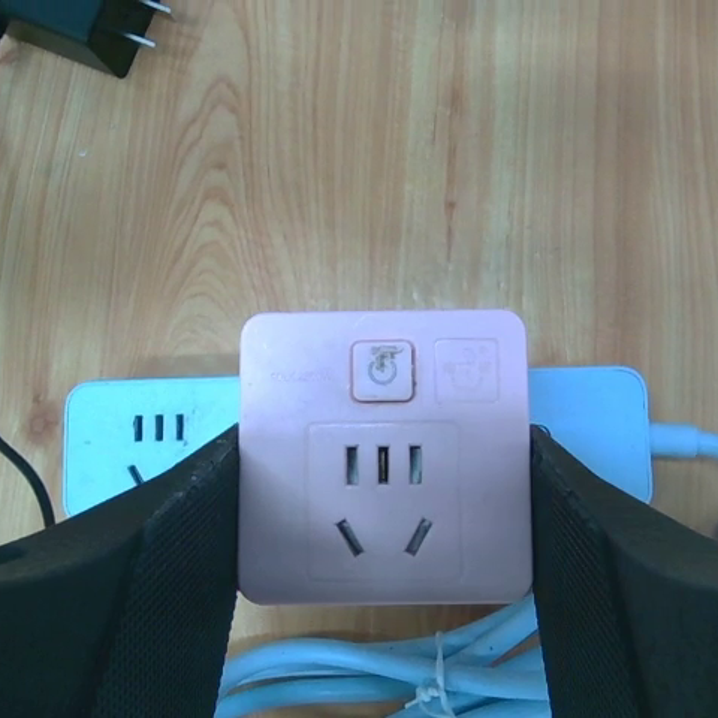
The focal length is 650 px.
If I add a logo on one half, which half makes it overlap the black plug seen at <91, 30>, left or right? Left
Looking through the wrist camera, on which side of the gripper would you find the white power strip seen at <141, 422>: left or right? Left
